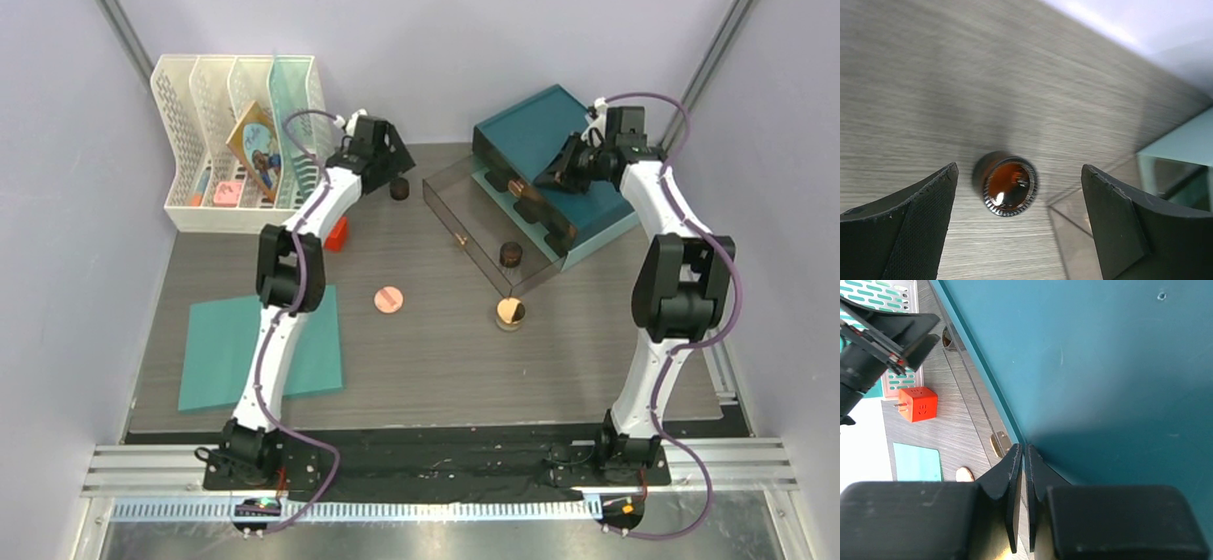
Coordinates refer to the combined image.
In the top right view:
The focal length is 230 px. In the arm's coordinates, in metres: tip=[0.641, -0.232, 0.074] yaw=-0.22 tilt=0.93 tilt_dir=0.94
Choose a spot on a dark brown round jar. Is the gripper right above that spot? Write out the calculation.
Dark brown round jar: at (1006, 183)
Going straight down, the gripper lands at: (1003, 163)
Offset right in the image ≈ 0.004 m
Offset up in the image ≈ -0.018 m
Image right, in the arm's axes = (cos(yaw), sin(yaw)) = (cos(-0.22), sin(-0.22)) = (0.976, -0.218)
Image up, in the arm's axes = (-sin(yaw), cos(yaw)) = (0.218, 0.976)
Move = offset right × image right + offset up × image up = 0.004 × (0.976, -0.218) + (-0.018) × (0.218, 0.976) = (0.000, -0.018) m
New position = tip + move = (0.641, -0.232) + (0.000, -0.018) = (0.641, -0.250) m
Length of the move = √(0.000² + (-0.018)²) = 0.018 m
Lined up (within 0.02 m)? 0.018 < 0.02, so yes
